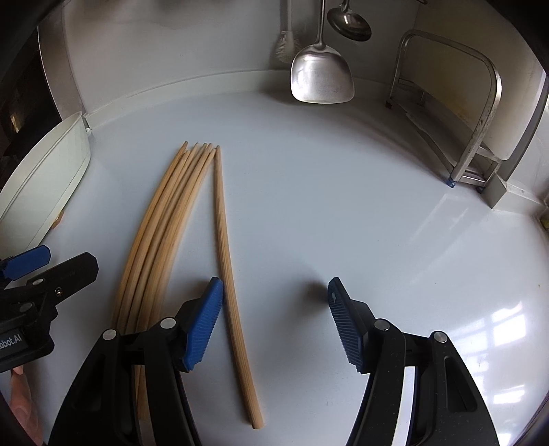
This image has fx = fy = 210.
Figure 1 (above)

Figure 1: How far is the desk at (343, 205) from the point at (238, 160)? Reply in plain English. As the crow flies, the desk at (343, 205) to the point at (238, 160) is 0.108 m.
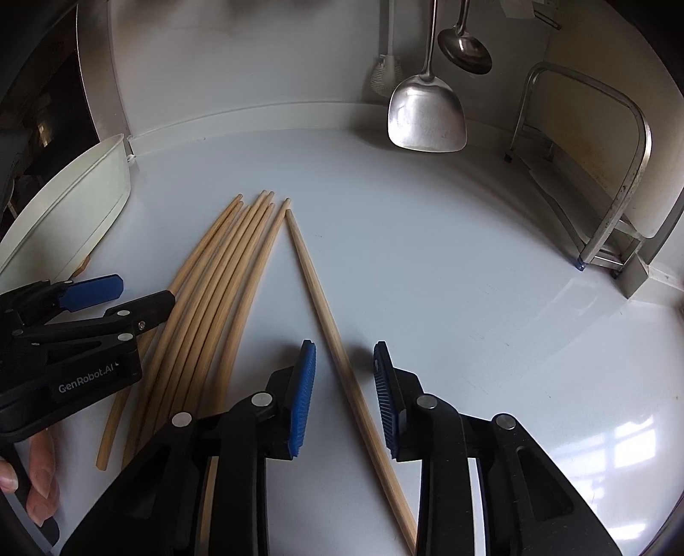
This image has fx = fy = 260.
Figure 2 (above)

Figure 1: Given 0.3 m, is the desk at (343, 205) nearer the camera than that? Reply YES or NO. YES
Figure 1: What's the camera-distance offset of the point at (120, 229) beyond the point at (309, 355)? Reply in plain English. The point at (120, 229) is more remote from the camera than the point at (309, 355) by 0.048 m.
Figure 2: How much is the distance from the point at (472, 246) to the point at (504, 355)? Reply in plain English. Going straight from the point at (472, 246) to the point at (504, 355) covers 0.088 m.
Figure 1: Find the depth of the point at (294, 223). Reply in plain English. The distance from the camera to the point at (294, 223) comes out to 0.155 m.
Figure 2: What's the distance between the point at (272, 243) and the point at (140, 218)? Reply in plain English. The Euclidean distance from the point at (272, 243) to the point at (140, 218) measures 0.175 m.
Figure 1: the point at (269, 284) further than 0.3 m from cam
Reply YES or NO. NO
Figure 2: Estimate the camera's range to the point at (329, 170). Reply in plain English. The distance from the camera to the point at (329, 170) is 0.245 m.
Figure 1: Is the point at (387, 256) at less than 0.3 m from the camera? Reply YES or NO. YES
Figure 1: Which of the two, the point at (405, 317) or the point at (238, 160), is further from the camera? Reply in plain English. Given the point at (405, 317) and the point at (238, 160), the farther one from the lens is the point at (238, 160).
